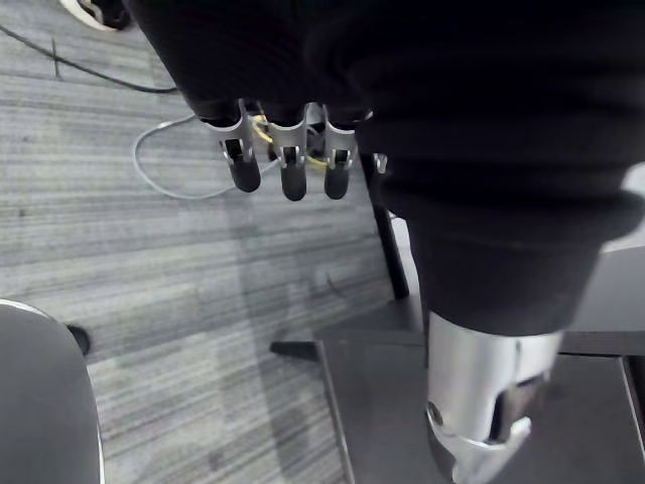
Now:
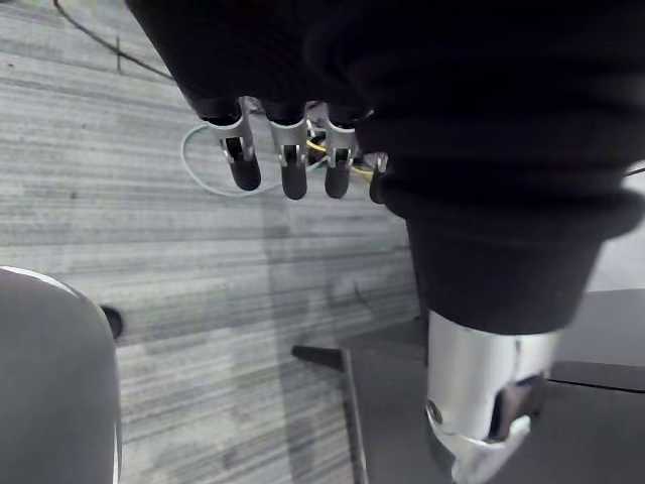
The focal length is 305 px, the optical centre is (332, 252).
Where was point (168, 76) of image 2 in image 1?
[112, 78]
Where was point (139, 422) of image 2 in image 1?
[119, 437]
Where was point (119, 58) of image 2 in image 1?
[57, 64]
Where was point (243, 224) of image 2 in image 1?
[208, 226]
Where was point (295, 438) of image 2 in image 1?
[281, 431]
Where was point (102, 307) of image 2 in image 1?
[66, 325]
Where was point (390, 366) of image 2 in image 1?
[360, 353]
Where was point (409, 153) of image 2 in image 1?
on the gripper
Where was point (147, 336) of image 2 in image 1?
[118, 350]
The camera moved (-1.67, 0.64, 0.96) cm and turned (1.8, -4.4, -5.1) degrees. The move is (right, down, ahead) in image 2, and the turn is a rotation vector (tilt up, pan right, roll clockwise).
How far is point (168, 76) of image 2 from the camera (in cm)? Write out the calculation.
Match in image 1: (112, 78)
Lens distortion: small
Without the rotation = (112, 78) rotated by (-1.8, 4.4, 5.1) degrees = (164, 82)
Shift in y = 82 − 76 = 6 px, too small to triangulate
Depth ≈ 64.4 cm
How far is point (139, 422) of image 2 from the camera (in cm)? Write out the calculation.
Match in image 1: (119, 437)
Lens distortion: small
Without the rotation = (119, 437) rotated by (-1.8, 4.4, 5.1) degrees = (134, 422)
Shift in x = 134 − 139 = -5 px, too small to triangulate
Depth ≈ 50.6 cm
